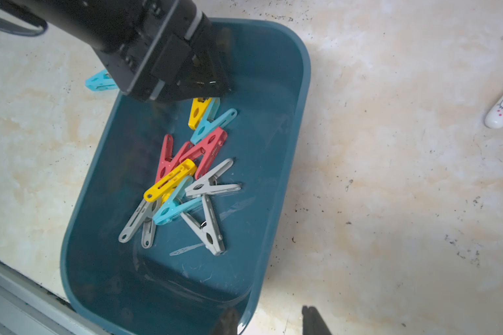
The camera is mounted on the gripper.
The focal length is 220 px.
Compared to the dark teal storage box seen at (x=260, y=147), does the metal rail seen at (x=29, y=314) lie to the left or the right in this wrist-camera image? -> left
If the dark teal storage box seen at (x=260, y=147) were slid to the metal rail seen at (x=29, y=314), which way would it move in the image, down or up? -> down
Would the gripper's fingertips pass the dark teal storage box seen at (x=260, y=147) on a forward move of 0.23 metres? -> yes
